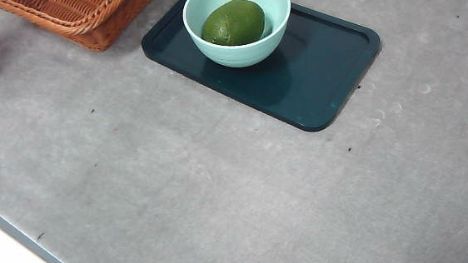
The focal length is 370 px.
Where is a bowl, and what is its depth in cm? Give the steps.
Position in the image: (202, 2)
Edges: (186, 28), (285, 28)
Size in the image = 285 - 186 = 99 px
Real size ≈ 11.0 cm
Depth = focal length · real size / size in the image = 370 · 11.0 / 99 = 41.1 cm
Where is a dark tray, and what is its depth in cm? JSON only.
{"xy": [302, 85], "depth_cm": 43.6}
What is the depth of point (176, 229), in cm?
37.3
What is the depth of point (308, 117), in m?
0.41
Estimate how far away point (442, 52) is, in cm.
44.5
